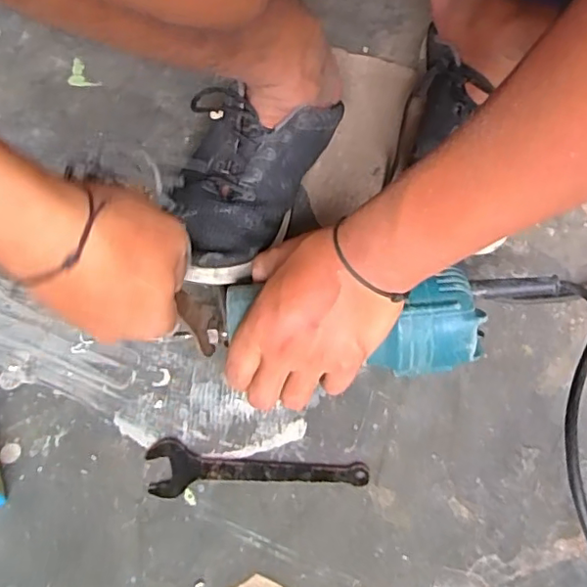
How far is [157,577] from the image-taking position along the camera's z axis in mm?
360

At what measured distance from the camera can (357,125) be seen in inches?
22.51

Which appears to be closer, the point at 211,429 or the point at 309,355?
the point at 309,355

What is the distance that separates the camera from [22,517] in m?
0.378

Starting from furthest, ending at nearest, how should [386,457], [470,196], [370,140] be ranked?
[370,140] > [386,457] > [470,196]

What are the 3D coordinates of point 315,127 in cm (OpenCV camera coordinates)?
(1.8, -13.7, 47.2)

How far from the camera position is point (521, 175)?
242 mm

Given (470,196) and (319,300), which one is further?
(319,300)

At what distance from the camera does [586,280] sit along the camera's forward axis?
476mm

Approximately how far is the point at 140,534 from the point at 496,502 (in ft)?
0.781

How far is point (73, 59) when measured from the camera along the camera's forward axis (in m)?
0.606

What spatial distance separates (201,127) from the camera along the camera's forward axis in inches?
21.89

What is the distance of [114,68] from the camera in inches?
23.88

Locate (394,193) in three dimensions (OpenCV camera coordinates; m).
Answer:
(0.054, -0.053, 0.303)

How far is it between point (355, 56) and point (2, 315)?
0.438 meters

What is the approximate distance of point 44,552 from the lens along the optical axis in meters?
0.367

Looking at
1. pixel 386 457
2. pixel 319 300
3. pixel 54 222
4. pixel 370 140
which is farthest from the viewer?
pixel 370 140

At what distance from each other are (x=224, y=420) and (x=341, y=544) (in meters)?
0.116

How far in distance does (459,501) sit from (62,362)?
30.4cm

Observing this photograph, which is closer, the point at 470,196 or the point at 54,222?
the point at 54,222

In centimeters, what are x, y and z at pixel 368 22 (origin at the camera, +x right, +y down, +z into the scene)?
(8.4, -30.2, 64.0)

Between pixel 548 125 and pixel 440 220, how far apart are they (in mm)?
74

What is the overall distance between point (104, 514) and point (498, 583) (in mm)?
259
